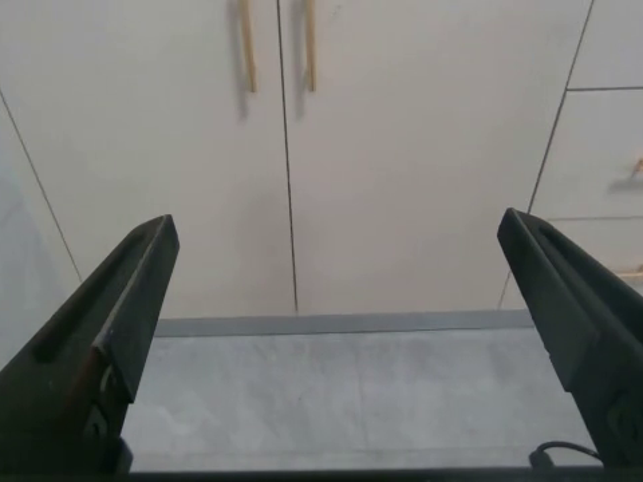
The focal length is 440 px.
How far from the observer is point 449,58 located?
599mm

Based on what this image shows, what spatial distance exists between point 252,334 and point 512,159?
0.615m

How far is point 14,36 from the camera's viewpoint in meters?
0.562

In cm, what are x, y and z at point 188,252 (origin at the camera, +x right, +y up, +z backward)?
(-23.7, -2.0, -77.0)

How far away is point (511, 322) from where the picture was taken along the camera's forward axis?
0.957 metres

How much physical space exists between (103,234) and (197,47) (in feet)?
1.191

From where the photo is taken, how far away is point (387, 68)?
603 millimetres

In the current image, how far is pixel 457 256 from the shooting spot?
0.801 m

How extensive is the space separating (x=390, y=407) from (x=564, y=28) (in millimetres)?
667

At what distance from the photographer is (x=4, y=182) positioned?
64.9 centimetres

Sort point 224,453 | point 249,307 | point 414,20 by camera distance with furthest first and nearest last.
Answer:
point 249,307
point 224,453
point 414,20

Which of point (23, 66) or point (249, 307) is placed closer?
point (23, 66)

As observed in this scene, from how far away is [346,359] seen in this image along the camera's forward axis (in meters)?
0.908

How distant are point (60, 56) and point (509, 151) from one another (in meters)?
0.657

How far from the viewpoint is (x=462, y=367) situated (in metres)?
0.891

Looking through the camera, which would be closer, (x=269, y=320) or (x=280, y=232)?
(x=280, y=232)

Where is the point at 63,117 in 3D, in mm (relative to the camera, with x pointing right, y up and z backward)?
(-375, 180, -623)

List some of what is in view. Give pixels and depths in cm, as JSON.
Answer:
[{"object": "double doors", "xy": [281, 134], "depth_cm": 65.2}]
